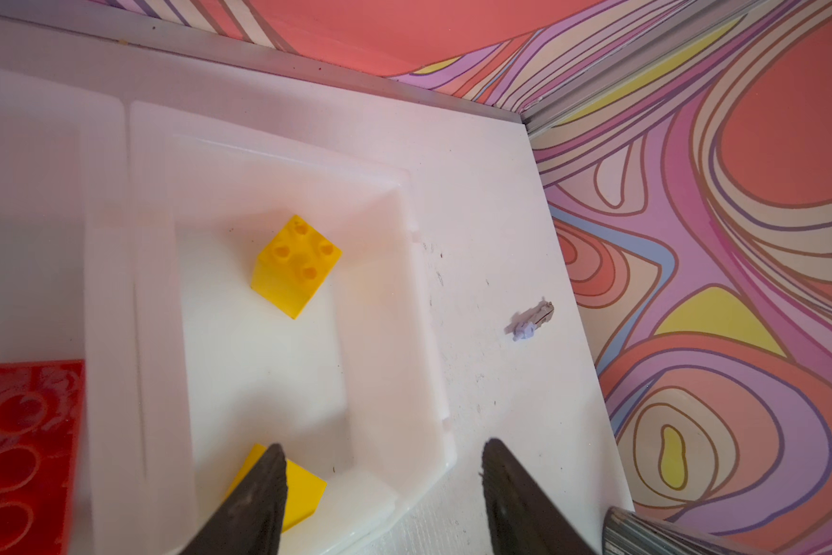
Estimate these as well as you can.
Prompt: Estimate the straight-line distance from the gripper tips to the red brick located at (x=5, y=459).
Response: 12.3 cm

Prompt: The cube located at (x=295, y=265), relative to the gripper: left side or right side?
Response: left

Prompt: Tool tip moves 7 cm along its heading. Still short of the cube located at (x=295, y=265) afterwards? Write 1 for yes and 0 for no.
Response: 1

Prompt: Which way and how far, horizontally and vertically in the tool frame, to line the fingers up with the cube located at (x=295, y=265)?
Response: left by 4.4 cm / up by 2.1 cm

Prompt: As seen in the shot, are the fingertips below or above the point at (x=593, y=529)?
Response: above

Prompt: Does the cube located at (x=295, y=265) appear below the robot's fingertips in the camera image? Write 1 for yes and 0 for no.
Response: 0

